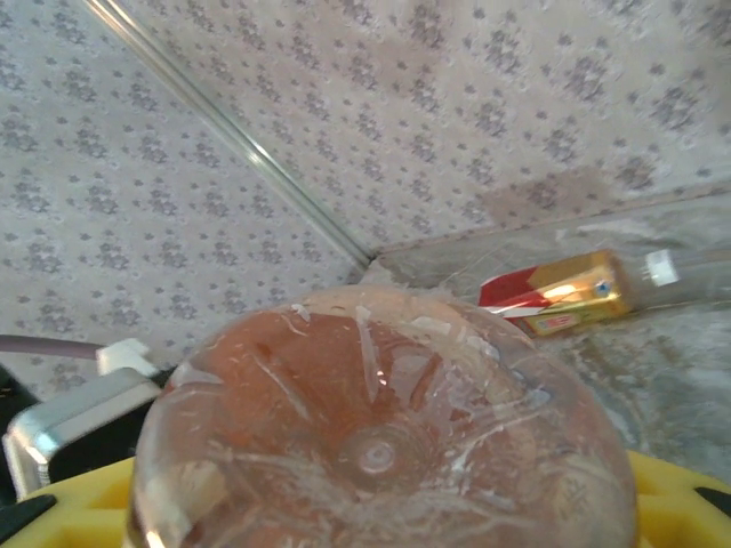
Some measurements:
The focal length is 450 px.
Check whether the distance from the camera to the point at (88, 151) exceeds 100 cm. Return a boolean.
Answer:
false
depth from camera for the point at (649, 481)
Answer:
6.4 cm
From the camera's point of view, which is nearer: the point at (488, 445) or the point at (634, 98)?
Answer:
the point at (488, 445)
How far does the point at (649, 481) sit from the point at (394, 47)?
Answer:
54.1 cm
Compared with the point at (616, 272), is the point at (394, 47) farther from the camera? Return a boolean.
Answer:
true
